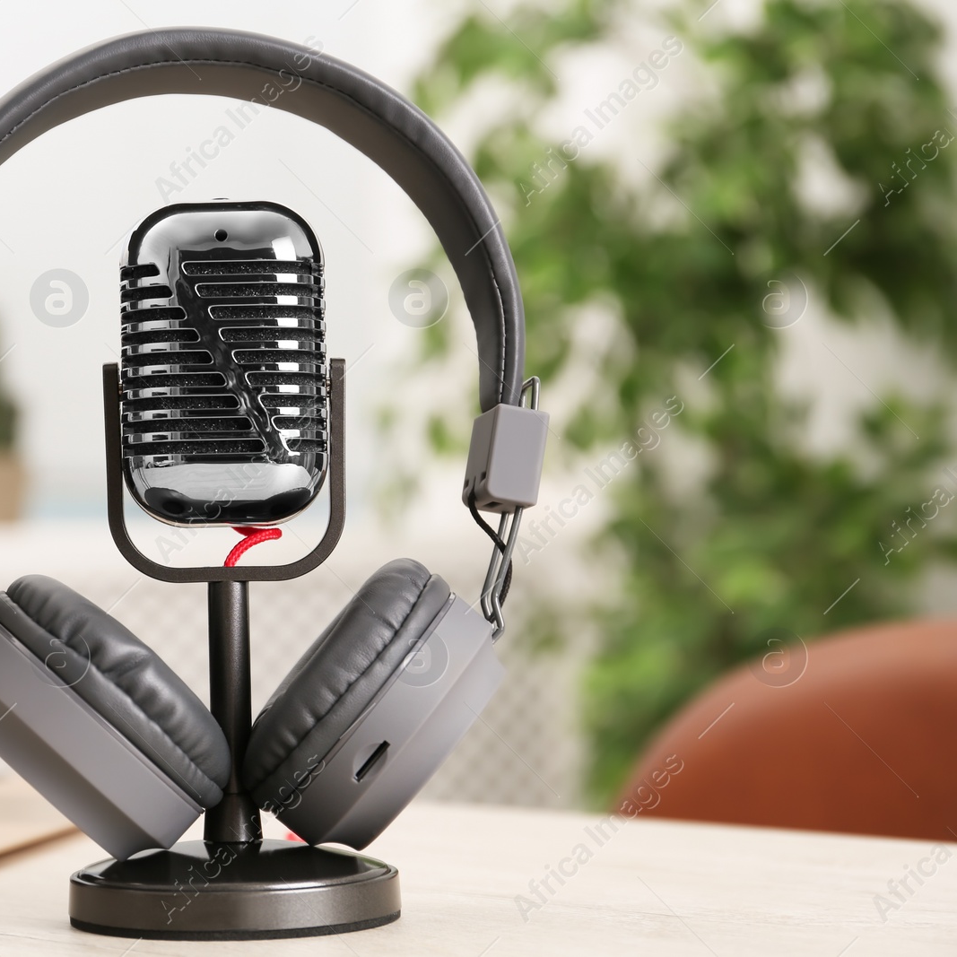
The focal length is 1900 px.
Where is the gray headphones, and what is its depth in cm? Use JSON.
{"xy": [390, 620], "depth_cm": 45.2}
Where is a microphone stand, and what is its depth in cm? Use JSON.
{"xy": [234, 837], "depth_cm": 46.5}
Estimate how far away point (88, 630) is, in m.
0.440
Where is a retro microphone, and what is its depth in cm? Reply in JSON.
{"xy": [224, 365], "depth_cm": 44.2}
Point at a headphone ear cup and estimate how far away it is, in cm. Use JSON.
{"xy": [370, 708], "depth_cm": 43.8}
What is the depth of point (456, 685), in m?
0.445
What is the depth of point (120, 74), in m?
0.458
